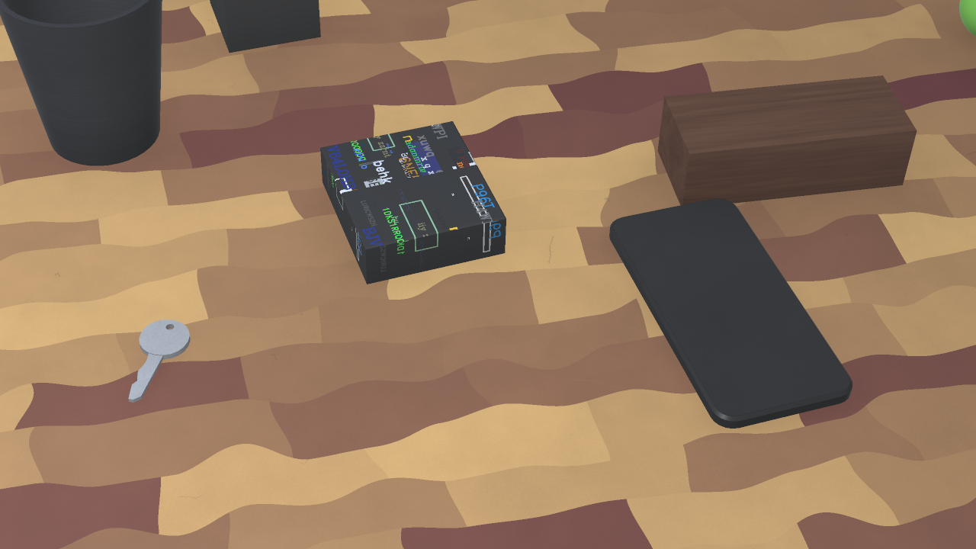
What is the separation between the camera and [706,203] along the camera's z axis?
840 millimetres

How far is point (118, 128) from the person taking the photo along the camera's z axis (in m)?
0.85

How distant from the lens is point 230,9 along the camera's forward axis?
0.92m

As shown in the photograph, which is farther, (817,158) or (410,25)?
(410,25)

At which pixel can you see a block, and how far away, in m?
[785, 140], 0.833 m

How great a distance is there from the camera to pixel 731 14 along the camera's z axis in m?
0.98

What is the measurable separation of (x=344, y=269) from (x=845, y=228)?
26.5cm

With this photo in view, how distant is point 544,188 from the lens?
0.86 meters

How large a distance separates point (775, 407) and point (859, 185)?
0.592ft

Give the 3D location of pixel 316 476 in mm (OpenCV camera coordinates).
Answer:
(-77, 90, 710)

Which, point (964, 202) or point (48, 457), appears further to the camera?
point (964, 202)

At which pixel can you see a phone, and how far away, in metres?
(729, 313), 0.780 metres

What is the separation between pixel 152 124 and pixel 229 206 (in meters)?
0.07

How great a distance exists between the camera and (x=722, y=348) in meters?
0.76

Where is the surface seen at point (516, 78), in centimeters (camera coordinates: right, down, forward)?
(1.7, -11.4, 93.0)

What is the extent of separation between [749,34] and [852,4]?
7.7 cm

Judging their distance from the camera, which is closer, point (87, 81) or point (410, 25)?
point (87, 81)

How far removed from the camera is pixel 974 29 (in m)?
0.95

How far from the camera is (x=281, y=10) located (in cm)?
93.5
